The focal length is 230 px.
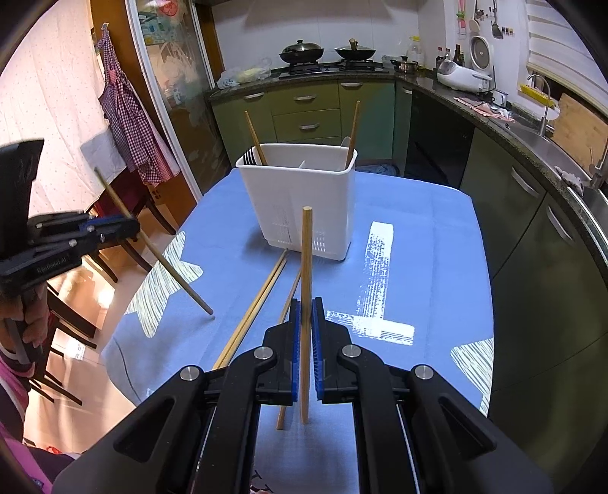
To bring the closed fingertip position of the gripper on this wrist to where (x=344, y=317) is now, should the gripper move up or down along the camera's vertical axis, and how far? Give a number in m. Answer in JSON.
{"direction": "down", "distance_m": 0.050}

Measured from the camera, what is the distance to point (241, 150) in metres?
1.631

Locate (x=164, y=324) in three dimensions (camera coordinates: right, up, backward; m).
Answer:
(-0.220, -0.118, -0.315)

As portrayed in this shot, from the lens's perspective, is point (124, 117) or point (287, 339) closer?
point (287, 339)

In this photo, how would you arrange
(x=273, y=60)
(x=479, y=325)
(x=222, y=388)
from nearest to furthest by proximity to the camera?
(x=222, y=388)
(x=479, y=325)
(x=273, y=60)

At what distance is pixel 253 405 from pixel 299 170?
0.227 metres

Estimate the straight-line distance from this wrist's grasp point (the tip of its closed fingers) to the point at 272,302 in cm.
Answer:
20.1

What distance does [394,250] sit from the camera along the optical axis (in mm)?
350

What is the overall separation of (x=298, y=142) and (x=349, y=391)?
174.3 centimetres

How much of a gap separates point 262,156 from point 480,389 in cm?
43.1

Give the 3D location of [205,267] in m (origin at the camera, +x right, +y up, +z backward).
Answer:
(-0.167, -0.029, -0.381)

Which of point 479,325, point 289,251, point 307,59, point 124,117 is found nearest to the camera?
point 479,325

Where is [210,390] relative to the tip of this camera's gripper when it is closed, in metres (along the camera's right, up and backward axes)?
(-0.030, -0.008, 0.069)

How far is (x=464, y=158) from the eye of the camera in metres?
0.740

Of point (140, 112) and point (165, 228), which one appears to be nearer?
point (140, 112)

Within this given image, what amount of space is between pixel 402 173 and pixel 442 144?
2.127ft

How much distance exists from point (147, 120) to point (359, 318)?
1.250 meters

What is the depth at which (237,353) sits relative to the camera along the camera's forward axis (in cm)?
27.7

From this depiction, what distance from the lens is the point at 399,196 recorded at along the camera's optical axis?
1.414 ft

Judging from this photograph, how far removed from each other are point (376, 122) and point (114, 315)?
230.5 centimetres

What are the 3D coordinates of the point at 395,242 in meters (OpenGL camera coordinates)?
(0.152, 0.014, -0.361)

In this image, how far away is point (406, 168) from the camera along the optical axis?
1.443 m

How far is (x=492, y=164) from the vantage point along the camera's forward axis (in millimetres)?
566

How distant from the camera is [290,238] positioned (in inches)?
13.77

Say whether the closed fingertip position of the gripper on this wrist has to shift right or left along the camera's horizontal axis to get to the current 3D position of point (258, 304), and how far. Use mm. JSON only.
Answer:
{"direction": "left", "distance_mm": 62}

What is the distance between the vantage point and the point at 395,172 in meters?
1.677

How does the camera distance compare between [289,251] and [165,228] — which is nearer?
[289,251]
